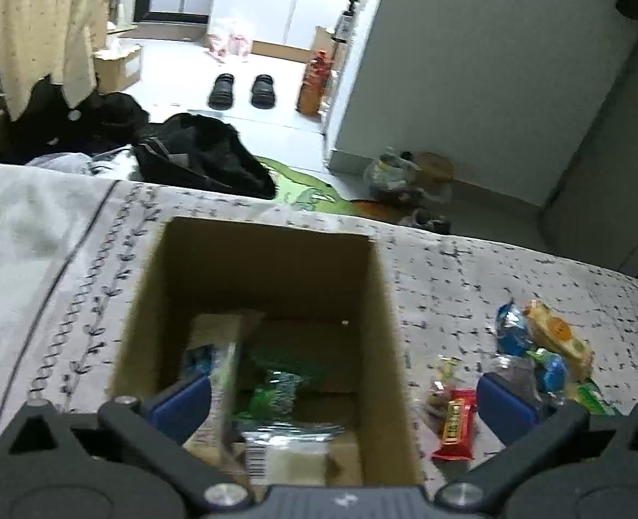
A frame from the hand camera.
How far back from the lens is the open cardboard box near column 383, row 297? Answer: 258 mm
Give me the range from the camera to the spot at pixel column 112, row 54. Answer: 1456 mm
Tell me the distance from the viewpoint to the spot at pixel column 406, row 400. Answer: 198 mm
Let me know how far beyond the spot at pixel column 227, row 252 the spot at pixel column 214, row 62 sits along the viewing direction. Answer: 1732 mm
